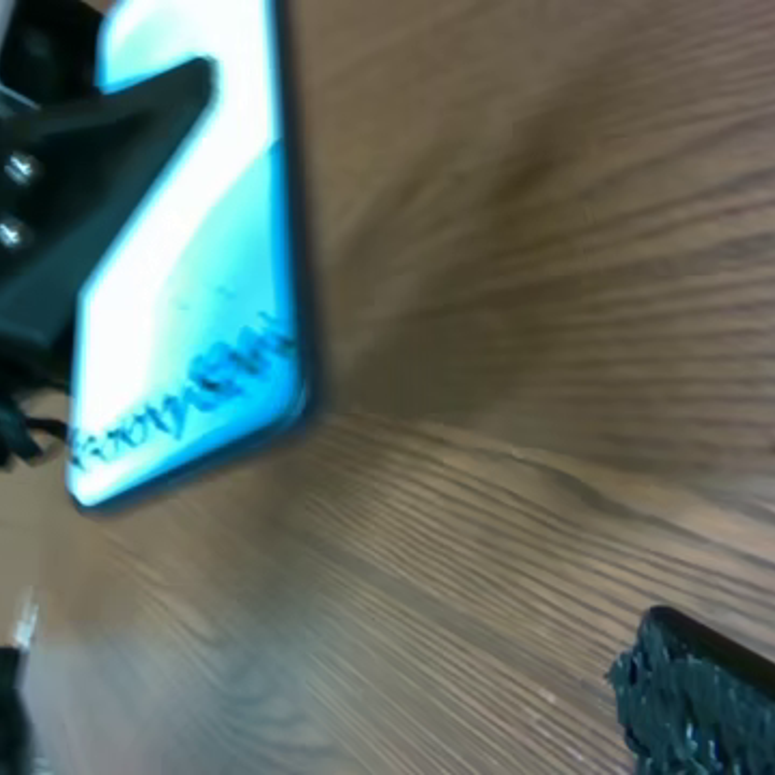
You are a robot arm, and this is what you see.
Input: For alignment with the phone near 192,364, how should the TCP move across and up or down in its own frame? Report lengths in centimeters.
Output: left: 2.0 cm, up: 2.0 cm
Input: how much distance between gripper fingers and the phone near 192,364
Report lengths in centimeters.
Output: 5.6 cm
